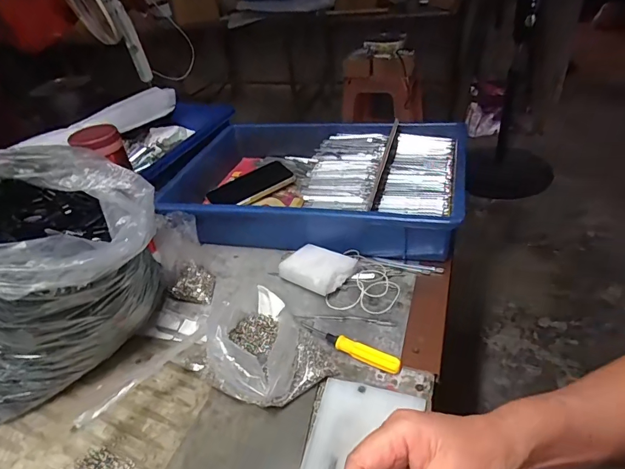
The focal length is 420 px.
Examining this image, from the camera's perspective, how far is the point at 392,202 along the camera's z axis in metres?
0.564

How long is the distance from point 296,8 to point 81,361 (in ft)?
5.678

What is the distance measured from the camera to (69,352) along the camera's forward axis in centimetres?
39.1

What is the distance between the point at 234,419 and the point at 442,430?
21.7 centimetres

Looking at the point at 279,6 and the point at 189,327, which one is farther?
the point at 279,6

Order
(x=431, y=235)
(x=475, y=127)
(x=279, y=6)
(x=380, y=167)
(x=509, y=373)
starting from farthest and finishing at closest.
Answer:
1. (x=475, y=127)
2. (x=279, y=6)
3. (x=509, y=373)
4. (x=380, y=167)
5. (x=431, y=235)

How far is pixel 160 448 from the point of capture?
1.263ft

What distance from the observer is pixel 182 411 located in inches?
16.22

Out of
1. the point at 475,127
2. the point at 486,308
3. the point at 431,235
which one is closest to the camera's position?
the point at 431,235

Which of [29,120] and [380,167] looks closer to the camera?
[380,167]

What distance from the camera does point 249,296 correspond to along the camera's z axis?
1.702ft

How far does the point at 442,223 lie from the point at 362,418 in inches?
8.97

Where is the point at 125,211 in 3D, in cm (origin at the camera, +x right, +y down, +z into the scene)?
(-18.8, -2.3, 42.6)

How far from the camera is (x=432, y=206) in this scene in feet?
1.770

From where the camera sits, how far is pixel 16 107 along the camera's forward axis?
6.703 ft

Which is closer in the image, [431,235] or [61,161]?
[61,161]

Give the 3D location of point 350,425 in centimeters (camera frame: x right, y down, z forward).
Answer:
(3.3, 16.7, 37.0)

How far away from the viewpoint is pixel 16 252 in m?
0.312

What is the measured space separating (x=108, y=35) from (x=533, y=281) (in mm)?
1772

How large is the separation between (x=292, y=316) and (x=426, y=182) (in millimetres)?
265

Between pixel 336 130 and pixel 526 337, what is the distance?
82.8cm

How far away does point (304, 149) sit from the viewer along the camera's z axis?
0.774m

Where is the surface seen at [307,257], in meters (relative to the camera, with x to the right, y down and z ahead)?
(-0.006, 0.029, 0.535)
